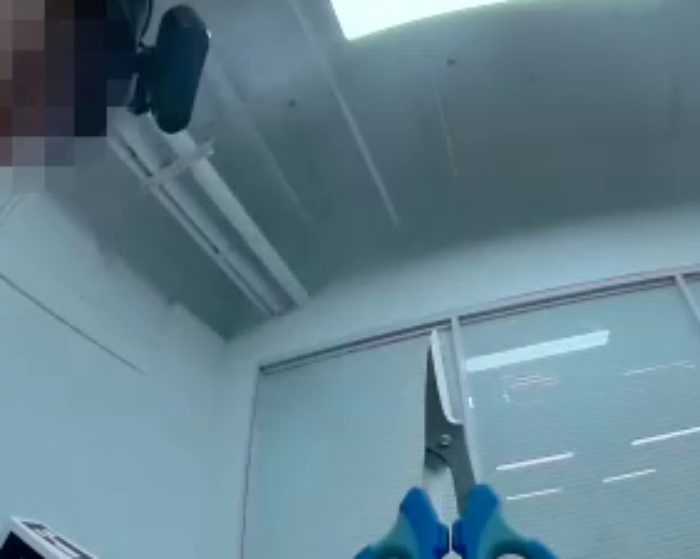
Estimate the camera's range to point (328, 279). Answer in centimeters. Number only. 226.4
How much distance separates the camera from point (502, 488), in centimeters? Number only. 112.5
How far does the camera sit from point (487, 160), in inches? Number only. 96.1
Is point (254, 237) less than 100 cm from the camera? no
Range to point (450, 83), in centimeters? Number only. 218.1
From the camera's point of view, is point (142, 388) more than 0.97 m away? yes
